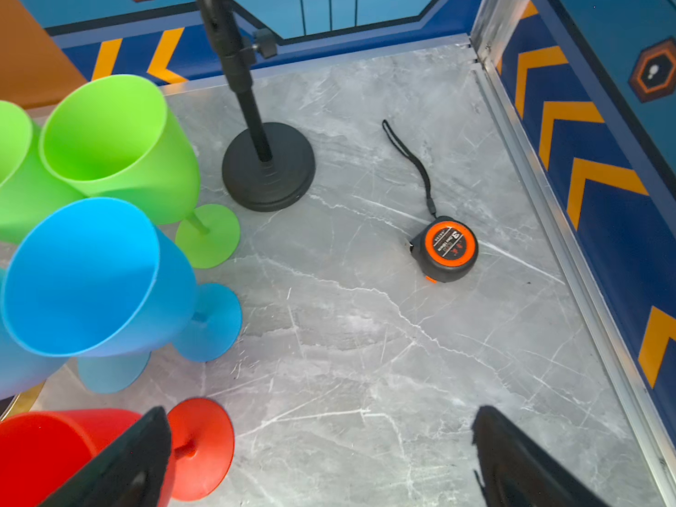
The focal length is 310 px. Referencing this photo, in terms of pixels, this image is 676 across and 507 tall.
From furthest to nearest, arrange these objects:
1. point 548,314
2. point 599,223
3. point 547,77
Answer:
1. point 547,77
2. point 599,223
3. point 548,314

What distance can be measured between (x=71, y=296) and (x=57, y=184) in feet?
0.262

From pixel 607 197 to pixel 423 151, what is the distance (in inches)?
7.64

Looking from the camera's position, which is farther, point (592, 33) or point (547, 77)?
point (547, 77)

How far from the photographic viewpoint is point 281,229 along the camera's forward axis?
346mm

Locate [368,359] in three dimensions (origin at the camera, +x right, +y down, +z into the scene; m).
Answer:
(0.028, 0.095, 0.300)

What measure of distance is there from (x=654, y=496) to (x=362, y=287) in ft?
0.911

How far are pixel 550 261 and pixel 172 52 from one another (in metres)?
0.530

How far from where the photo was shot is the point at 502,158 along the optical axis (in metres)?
0.371

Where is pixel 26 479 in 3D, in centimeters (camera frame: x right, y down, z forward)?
(-17.3, 11.7, 16.4)

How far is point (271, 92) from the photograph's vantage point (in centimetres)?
41.4

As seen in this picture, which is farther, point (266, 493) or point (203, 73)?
point (203, 73)

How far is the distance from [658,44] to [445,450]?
0.374m

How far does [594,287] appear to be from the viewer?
366 mm

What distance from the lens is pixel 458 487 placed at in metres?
0.267

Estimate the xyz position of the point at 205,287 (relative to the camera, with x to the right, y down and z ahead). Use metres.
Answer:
(-0.142, 0.034, 0.322)

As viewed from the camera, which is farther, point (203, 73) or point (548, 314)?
point (203, 73)

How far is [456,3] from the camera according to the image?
17.02 inches

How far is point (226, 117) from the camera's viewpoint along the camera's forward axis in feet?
1.315

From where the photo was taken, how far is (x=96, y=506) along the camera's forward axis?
0.210 feet

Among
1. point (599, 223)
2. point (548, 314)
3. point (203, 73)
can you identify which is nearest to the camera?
point (548, 314)

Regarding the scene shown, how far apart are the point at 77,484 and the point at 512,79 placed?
567 millimetres

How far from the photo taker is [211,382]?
29.4cm
